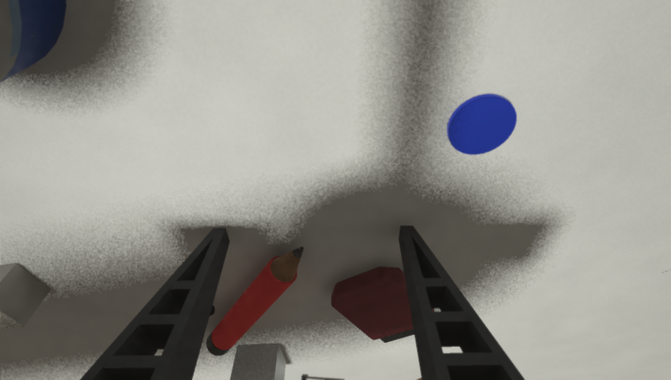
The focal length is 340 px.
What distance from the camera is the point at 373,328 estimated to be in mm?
158

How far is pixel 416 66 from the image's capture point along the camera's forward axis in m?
0.089

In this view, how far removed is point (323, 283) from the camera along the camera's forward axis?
15.0 cm

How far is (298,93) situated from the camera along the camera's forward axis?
93 mm

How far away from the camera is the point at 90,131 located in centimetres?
10.1

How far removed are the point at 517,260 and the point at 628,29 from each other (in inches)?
3.50

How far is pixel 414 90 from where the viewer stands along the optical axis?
0.304ft

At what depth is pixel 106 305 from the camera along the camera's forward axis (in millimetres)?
161

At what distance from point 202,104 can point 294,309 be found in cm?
10.7

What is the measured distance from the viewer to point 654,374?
8.44 inches

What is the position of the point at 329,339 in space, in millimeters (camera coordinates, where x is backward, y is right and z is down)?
(-183, -3, 80)

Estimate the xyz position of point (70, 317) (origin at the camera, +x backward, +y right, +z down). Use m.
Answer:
(-0.168, -0.130, 0.062)
